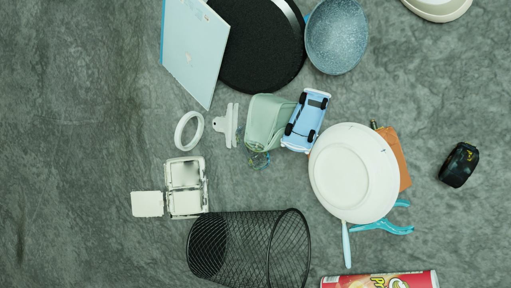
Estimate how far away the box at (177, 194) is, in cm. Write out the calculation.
Opposite edges: (130, 193), (208, 193)
Physical size ≈ 18.3 cm
Apparent size = 208 - 130 = 78 px
Focal length ≈ 370 px
Distance = focal length · physical size / apparent size = 370 · 18.3 / 78 = 86.8 cm
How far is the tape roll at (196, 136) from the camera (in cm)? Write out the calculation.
Opposite edges: (197, 111), (181, 150)
Physical size ≈ 9.4 cm
Apparent size = √((197 - 181)² + (150 - 111)²) = 42 px
Distance = focal length · physical size / apparent size = 370 · 9.4 / 42 = 82.8 cm
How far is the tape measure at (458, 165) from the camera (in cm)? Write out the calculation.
Opposite edges: (472, 144), (447, 184)
Physical size ≈ 7.8 cm
Apparent size = √((472 - 447)² + (184 - 144)²) = 47 px
Distance = focal length · physical size / apparent size = 370 · 7.8 / 47 = 61.4 cm
